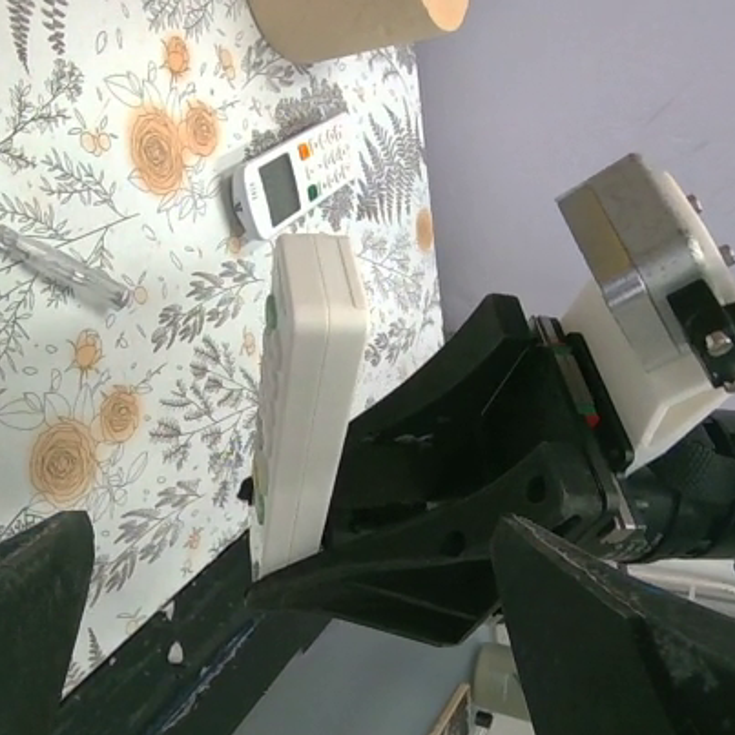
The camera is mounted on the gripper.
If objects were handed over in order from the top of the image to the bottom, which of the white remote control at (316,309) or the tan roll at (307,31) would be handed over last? the white remote control
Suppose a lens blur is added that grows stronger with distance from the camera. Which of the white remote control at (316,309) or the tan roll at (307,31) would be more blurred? the tan roll
